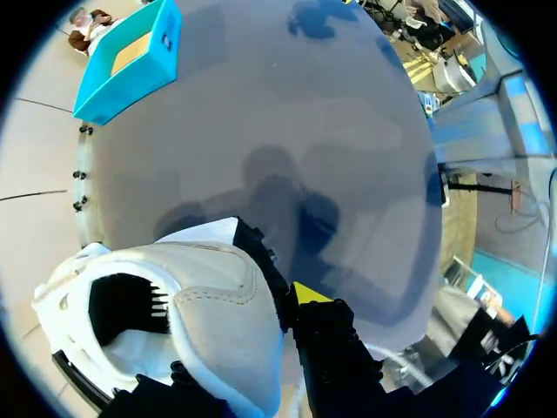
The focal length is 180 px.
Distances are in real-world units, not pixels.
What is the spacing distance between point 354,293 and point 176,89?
667mm

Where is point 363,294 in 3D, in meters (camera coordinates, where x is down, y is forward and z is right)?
(0.204, 0.394, 0.217)

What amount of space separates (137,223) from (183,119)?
0.28 metres

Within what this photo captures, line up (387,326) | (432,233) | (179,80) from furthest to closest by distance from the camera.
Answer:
(387,326) → (432,233) → (179,80)

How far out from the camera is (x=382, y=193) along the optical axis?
0.36m

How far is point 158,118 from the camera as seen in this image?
33.4 centimetres

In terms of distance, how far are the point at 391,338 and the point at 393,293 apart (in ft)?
0.70

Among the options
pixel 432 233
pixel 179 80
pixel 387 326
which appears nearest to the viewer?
pixel 179 80

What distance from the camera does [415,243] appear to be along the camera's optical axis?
38.1 centimetres

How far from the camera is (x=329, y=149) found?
0.35 metres

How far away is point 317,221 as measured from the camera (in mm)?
369

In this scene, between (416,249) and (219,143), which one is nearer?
(219,143)

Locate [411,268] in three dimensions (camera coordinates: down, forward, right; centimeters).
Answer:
(15.1, 39.0, 36.7)

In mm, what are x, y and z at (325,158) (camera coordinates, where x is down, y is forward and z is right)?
(-111, 354, 99)

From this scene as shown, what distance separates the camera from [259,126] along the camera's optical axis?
34.3cm

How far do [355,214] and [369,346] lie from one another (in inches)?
17.69

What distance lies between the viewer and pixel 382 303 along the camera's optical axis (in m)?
0.40

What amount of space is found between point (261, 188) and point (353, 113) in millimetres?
266

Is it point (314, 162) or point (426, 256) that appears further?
point (426, 256)

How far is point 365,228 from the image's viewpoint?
37.3 cm

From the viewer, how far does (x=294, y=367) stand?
0.43m

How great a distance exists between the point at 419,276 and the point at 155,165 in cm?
76.1

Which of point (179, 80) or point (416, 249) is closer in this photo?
point (179, 80)
